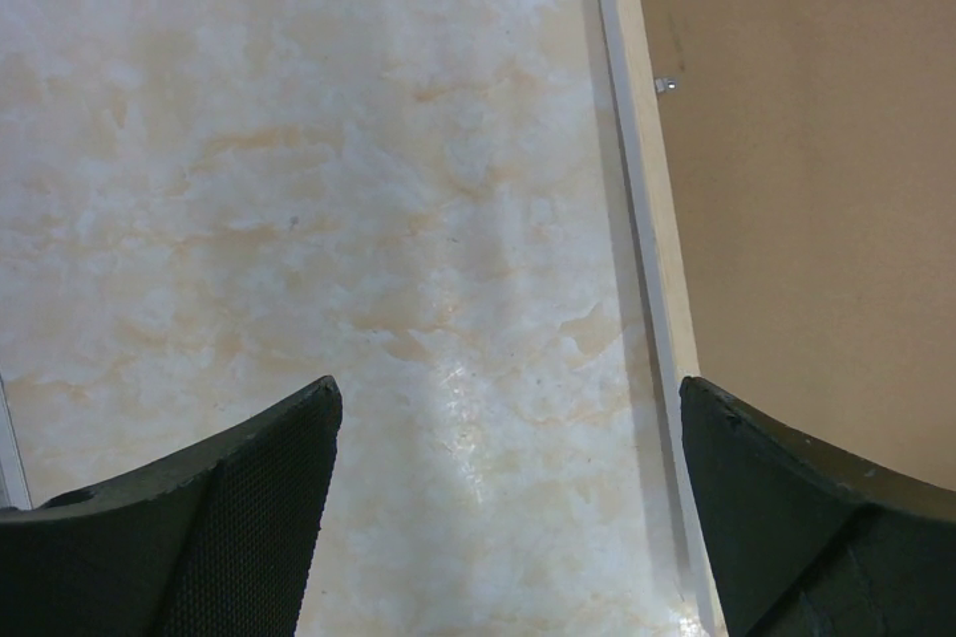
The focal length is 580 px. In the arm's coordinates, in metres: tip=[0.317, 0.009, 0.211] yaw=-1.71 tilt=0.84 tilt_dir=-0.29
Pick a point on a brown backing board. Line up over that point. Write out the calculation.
Brown backing board: pixel (863, 116)
Going straight down, the gripper lands at: (458, 338)
Gap right in the picture ≈ 0.258 m
Gap up in the picture ≈ 0.141 m
Picture right, in the arm's axes = (cos(yaw), sin(yaw)) = (cos(-1.71), sin(-1.71)) = (-0.139, -0.990)
Picture up, in the arm's axes = (-sin(yaw), cos(yaw)) = (0.990, -0.139)
Move = gap right × picture right + gap up × picture up = 0.258 × (-0.139, -0.990) + 0.141 × (0.990, -0.139) = (0.104, -0.275) m
Goal = tip + move = (0.317, 0.009) + (0.104, -0.275) = (0.421, -0.266) m
Length of the move = √(0.104² + (-0.275)²) = 0.294 m
Lined up already (within 0.02 m)? 0.294 ≥ 0.02, so no
